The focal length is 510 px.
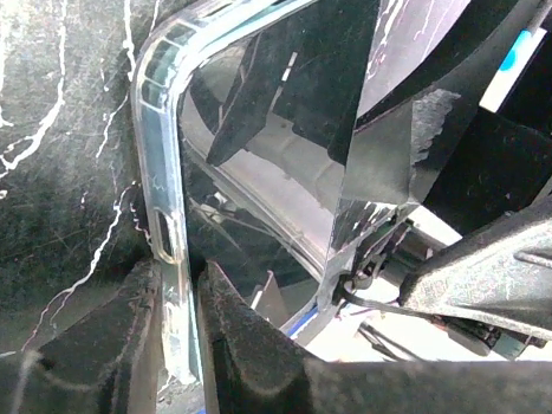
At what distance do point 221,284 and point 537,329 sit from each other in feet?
0.368

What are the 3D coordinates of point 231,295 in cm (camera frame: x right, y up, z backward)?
(-1.0, -1.9, -11.0)

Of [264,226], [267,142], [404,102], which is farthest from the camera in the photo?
[404,102]

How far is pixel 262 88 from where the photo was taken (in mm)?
119

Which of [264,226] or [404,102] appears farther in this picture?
[404,102]

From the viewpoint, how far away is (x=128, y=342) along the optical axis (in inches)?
3.23

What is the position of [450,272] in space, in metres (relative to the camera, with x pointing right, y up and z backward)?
(0.048, -0.018, -0.154)

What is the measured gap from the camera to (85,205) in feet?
0.352

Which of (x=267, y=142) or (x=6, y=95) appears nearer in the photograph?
(x=6, y=95)

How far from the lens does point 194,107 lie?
0.103m

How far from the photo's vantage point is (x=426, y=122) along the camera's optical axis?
0.218m

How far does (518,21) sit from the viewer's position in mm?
212

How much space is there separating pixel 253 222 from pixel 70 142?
0.069 metres

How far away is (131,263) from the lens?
0.137 m

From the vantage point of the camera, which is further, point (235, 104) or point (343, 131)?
point (343, 131)

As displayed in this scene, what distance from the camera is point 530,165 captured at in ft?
0.709

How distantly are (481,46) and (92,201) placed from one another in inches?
6.49

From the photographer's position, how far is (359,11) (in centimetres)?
13.4

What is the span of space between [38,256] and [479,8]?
0.639 ft

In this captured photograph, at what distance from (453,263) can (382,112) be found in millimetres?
74

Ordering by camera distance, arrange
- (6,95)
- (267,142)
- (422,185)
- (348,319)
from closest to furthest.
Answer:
(6,95) → (267,142) → (422,185) → (348,319)

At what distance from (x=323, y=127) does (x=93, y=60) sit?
83 mm

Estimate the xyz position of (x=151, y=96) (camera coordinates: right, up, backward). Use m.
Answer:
(-0.024, 0.022, -0.098)
